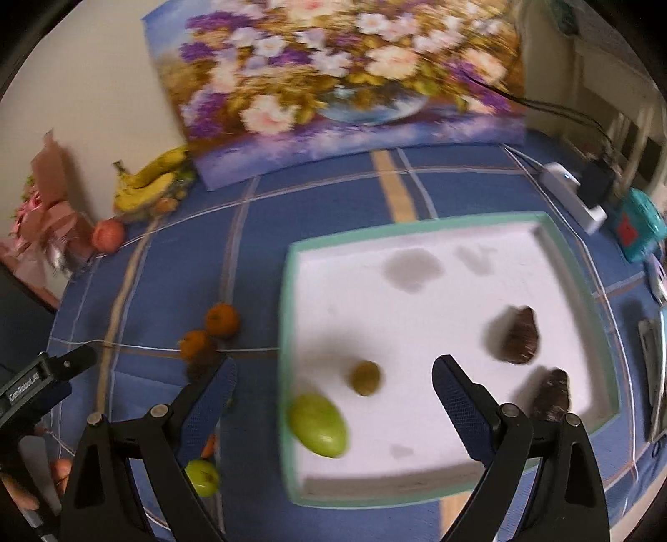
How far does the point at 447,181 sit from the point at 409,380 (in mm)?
252

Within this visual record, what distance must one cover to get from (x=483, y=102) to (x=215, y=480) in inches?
22.85

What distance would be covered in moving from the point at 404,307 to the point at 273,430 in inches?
6.13

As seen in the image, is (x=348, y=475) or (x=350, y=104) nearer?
(x=348, y=475)

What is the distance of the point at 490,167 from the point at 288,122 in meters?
0.310

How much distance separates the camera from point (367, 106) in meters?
0.306

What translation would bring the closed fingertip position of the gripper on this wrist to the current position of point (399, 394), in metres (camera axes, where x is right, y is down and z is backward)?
(0.051, 0.048, -0.053)

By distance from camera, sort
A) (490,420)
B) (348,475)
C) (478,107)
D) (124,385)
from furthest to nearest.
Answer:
1. (478,107)
2. (124,385)
3. (348,475)
4. (490,420)

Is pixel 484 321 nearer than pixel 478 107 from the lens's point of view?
Yes

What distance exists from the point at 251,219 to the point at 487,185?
323 mm

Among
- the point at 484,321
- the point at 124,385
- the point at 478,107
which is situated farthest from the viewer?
the point at 478,107

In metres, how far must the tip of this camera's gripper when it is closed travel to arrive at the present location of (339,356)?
0.082

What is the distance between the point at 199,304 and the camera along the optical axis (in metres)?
0.270

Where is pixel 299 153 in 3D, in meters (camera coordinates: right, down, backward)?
(-0.052, -0.209, -0.362)

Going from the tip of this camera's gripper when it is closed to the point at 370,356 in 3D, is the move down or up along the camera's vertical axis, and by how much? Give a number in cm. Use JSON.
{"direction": "down", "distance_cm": 2.1}

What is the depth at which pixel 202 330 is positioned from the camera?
0.252m

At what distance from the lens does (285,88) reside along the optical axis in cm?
28.4

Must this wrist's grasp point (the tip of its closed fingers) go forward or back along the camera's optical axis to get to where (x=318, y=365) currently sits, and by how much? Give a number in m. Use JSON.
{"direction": "forward", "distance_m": 0.079}

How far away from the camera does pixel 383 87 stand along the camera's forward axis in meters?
0.282

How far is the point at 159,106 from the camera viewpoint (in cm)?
30.9

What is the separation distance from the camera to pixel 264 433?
0.186 meters

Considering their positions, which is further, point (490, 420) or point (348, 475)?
point (348, 475)

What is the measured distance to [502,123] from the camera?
0.293 meters

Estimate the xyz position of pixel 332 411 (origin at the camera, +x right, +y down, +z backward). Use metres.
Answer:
(0.000, 0.085, -0.160)

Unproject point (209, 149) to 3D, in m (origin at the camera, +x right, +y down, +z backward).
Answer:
(-0.204, -0.226, -0.344)

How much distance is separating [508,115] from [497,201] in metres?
0.201

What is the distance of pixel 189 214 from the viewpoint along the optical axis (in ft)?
1.231
